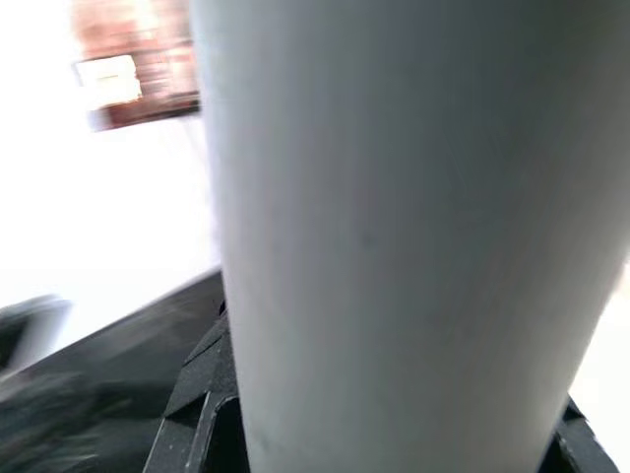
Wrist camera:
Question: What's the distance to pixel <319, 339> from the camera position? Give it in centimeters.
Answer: 5 cm

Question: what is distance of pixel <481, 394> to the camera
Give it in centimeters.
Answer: 5 cm

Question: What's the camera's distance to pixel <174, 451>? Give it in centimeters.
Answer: 6 cm

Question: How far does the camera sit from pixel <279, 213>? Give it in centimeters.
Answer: 5 cm

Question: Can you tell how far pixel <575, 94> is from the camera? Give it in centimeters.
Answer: 4 cm

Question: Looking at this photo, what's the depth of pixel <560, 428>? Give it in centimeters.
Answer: 6 cm

